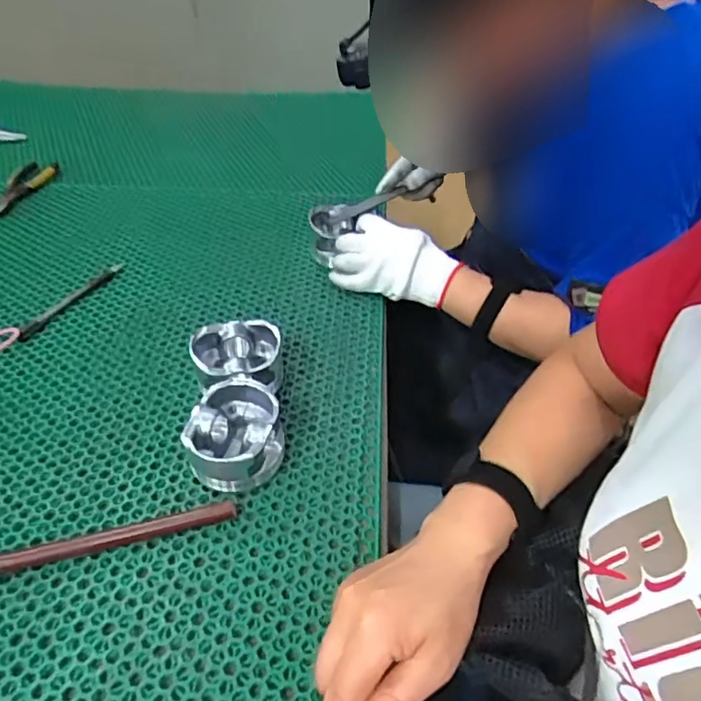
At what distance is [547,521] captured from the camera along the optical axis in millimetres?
382

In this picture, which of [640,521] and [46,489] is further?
[46,489]

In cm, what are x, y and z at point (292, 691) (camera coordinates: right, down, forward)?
(-3.9, 23.0, 36.1)

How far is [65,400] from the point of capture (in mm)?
536

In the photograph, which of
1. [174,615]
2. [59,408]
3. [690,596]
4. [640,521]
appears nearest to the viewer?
[690,596]

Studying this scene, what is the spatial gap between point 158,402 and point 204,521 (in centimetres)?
15.0

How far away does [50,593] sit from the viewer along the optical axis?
40.5 centimetres

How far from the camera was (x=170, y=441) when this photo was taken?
49.9 centimetres

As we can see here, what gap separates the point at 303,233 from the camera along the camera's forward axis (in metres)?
0.74

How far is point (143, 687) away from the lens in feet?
1.19

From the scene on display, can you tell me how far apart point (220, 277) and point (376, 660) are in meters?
0.49

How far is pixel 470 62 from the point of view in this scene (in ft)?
1.98

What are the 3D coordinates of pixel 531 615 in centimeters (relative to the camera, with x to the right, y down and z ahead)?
(11.0, 16.2, 32.8)

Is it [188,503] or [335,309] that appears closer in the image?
[188,503]

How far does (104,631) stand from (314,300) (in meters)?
0.39

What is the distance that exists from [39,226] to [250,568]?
1.923ft

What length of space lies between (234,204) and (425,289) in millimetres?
337

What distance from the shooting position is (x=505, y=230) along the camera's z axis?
741 millimetres

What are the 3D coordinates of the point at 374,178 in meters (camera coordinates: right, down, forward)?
(0.051, -0.369, 1.153)

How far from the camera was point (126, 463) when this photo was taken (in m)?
0.48

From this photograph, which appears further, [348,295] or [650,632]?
[348,295]

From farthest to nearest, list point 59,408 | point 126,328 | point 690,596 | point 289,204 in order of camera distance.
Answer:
point 289,204
point 126,328
point 59,408
point 690,596

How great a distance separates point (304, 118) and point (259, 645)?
0.96m
